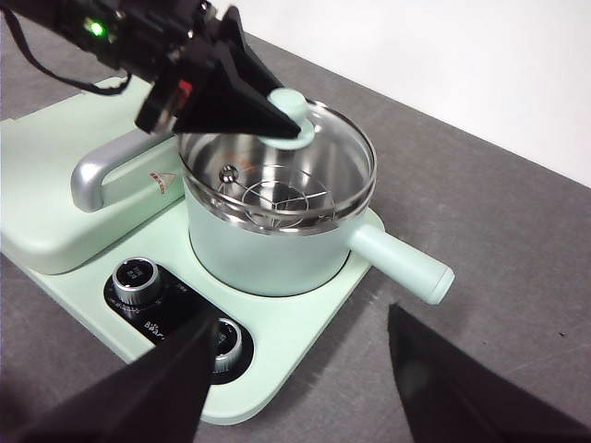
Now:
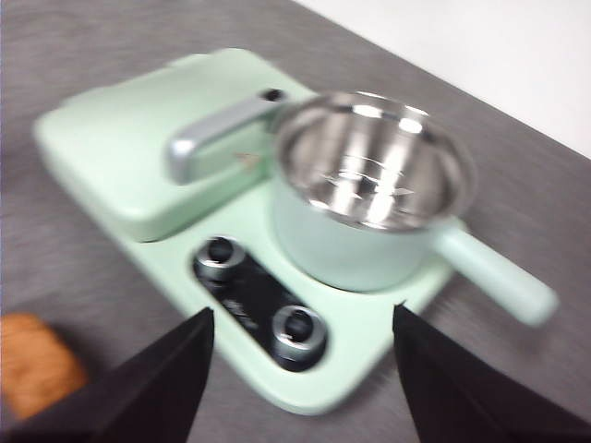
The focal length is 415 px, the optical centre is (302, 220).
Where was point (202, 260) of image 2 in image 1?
[119, 286]
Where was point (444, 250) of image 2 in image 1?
[354, 245]
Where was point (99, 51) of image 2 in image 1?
[10, 83]
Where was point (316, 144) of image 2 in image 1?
[227, 156]
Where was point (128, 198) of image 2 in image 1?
[35, 230]
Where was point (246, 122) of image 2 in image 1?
[155, 141]
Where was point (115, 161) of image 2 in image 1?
[20, 194]
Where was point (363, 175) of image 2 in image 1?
[279, 182]
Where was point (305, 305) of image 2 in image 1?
[228, 316]
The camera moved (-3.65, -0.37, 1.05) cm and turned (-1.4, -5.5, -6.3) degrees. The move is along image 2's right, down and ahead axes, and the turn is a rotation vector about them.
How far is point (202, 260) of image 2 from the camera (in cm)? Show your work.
In image 1: (119, 286)
Lens distortion: small
With the camera's turn undone = (119, 286) rotated by (1.4, 5.5, 6.3) degrees = (160, 256)
Parallax in x = 160 - 202 = -42 px
Pixels from centre = 160 - 302 = -142 px
Depth = (focal length * move right - pixels from centre * move ahead) / parallax = (415 * (-3.65) - (-142) * 1.05) / (-42) = (-1514.75 - (-149.1)) / (-42) = -1365.65 / (-42) = 32.5 cm
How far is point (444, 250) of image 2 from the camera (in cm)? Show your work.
In image 1: (354, 245)
Lens distortion: small
With the camera's turn undone = (354, 245) rotated by (1.4, 5.5, 6.3) degrees = (392, 243)
Parallax in x = 392 - 444 = -52 px
Pixels from centre = 392 - 302 = 90 px
Depth = (focal length * move right - pixels from centre * move ahead) / parallax = (415 * (-3.65) - 90 * 1.05) / (-52) = (-1514.75 - 94.5) / (-52) = -1609.25 / (-52) = 30.9 cm
